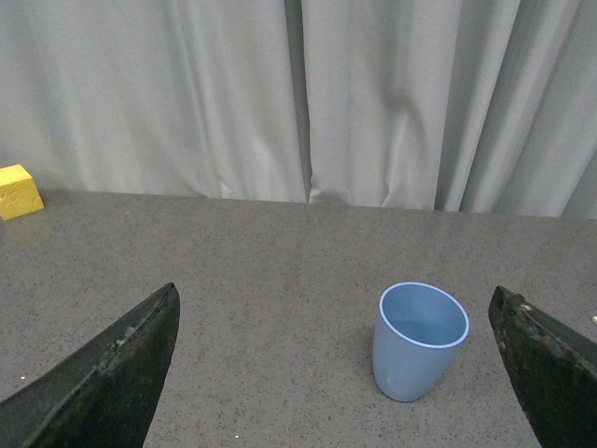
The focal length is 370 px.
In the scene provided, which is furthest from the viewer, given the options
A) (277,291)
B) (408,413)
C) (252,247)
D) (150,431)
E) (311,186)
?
(311,186)

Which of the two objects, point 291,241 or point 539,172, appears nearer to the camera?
point 291,241

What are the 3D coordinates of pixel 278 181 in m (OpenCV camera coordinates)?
(-0.035, -0.085, 0.665)

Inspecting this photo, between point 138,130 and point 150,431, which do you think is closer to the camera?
point 150,431

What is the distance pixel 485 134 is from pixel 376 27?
26.6 cm

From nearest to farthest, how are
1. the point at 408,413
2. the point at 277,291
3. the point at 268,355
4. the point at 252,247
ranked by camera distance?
1. the point at 408,413
2. the point at 268,355
3. the point at 277,291
4. the point at 252,247

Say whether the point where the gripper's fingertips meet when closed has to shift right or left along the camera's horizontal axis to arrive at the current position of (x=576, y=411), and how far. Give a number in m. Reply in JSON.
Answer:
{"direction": "right", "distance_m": 0.043}

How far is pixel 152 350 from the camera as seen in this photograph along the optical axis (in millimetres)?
82

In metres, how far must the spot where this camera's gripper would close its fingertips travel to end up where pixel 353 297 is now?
0.404

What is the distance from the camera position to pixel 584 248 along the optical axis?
0.635 meters

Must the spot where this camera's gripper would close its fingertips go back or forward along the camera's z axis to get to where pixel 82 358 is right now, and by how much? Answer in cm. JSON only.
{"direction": "back", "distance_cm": 3.3}

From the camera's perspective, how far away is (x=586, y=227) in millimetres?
697

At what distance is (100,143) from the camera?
627 mm

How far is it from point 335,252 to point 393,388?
0.830 feet

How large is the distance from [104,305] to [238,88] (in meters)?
0.362

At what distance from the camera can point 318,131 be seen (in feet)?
1.954

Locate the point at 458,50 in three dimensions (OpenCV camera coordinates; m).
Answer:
(0.246, -0.273, 0.566)

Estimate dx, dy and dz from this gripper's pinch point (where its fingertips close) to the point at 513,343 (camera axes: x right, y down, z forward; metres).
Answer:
(0.040, 0.008, -0.016)

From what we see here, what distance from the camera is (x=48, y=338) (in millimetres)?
408

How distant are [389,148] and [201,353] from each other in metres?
0.442

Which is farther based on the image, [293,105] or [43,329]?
[293,105]

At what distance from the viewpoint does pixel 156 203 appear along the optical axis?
67.2 centimetres

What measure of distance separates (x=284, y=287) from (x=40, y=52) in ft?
1.626

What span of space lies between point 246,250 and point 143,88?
0.982ft

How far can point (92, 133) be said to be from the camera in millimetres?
616

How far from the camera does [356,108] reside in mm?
598

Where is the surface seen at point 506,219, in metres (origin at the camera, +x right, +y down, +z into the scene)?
(0.396, -0.018, 0.702)
